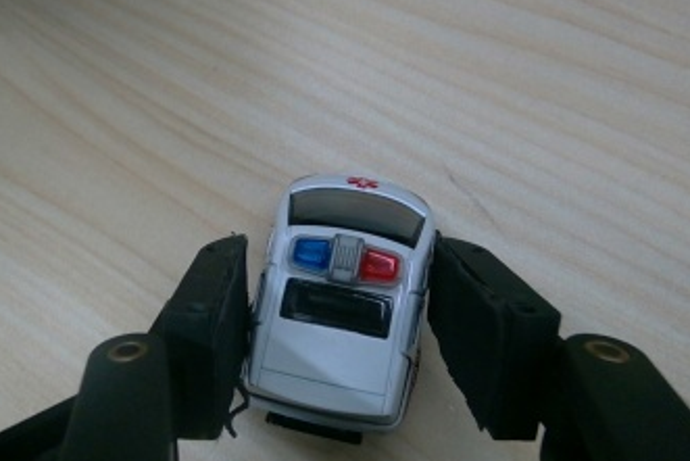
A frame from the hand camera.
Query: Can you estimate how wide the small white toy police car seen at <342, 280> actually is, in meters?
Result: 0.031 m
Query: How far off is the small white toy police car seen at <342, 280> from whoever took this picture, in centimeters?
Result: 8.3 cm
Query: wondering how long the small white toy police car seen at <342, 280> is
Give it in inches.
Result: 2.0 in
